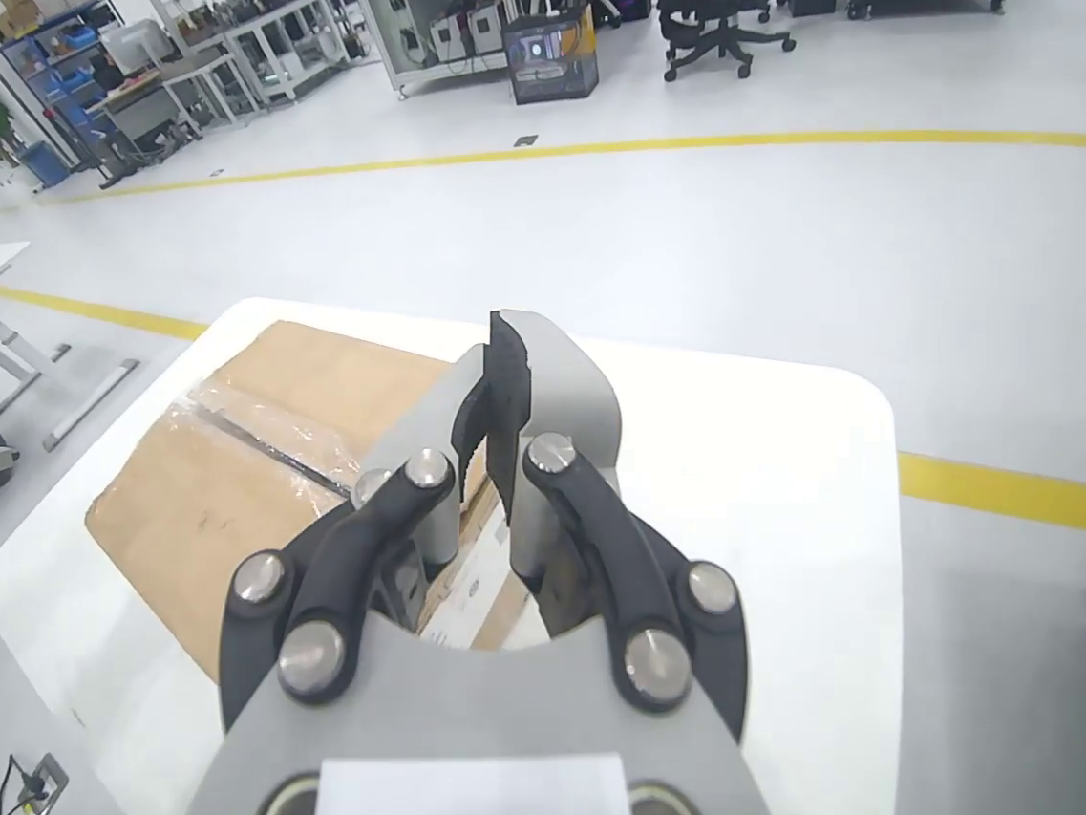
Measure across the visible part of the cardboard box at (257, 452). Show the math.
Real size ≈ 24.3 cm
Opposite edges: (147, 601), (344, 336)
Size in pixels = √((344 - 147)² + (601 - 336)²) = 330 px
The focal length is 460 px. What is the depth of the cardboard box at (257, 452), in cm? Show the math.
Distance = focal length · real size / size in pixels = 460 · 24.3 / 330 = 33.9 cm
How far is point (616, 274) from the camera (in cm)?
156.1
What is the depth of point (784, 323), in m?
1.239
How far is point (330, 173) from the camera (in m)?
2.892
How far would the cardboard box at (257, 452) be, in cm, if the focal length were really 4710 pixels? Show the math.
Distance = focal length · real size / size in pixels = 4710 · 24.3 / 330 = 346.8 cm
